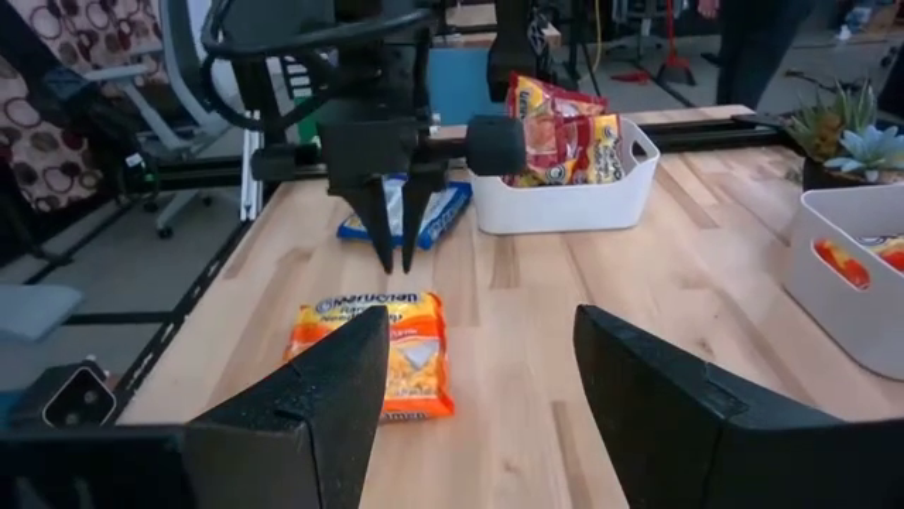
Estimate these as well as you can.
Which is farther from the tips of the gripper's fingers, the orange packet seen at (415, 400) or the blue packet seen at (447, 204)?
blue packet
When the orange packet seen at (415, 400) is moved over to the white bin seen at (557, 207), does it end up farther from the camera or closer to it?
farther
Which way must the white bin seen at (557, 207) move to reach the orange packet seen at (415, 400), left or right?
left
